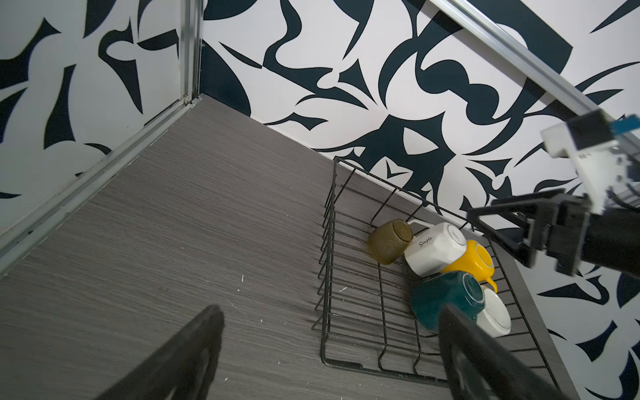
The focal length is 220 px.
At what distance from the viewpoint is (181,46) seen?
0.50 metres

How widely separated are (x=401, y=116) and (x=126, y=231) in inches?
23.70

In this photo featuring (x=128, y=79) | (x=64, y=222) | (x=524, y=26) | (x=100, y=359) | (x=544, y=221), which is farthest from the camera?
(x=524, y=26)

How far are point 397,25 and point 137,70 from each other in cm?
51.3

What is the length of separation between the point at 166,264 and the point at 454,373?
0.38m

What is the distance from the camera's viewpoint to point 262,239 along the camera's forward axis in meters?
0.41

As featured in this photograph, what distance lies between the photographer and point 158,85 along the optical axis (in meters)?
0.49

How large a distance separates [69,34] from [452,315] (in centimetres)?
49.3

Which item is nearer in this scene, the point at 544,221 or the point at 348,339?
the point at 544,221

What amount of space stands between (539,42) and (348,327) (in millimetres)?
641

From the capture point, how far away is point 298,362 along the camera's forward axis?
33.1 centimetres

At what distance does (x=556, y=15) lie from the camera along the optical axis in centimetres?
42.0

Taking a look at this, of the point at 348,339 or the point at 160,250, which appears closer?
the point at 160,250

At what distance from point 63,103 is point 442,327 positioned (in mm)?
507

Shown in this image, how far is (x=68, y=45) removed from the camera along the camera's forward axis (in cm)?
29.3

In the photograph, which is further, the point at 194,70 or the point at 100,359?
the point at 194,70

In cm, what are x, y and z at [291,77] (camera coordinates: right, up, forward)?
(-9.2, 26.2, 55.2)

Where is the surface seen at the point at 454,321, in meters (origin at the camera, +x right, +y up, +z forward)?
(0.046, -0.045, 0.082)

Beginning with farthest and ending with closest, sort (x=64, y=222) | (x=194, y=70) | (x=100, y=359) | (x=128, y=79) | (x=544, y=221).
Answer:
1. (x=194, y=70)
2. (x=128, y=79)
3. (x=64, y=222)
4. (x=100, y=359)
5. (x=544, y=221)

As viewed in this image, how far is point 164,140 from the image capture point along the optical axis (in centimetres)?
43.8

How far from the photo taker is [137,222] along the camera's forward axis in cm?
34.1

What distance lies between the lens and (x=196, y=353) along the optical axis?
74 millimetres

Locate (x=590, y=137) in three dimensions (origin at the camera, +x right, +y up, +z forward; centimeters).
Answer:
(25.2, 4.8, 21.4)
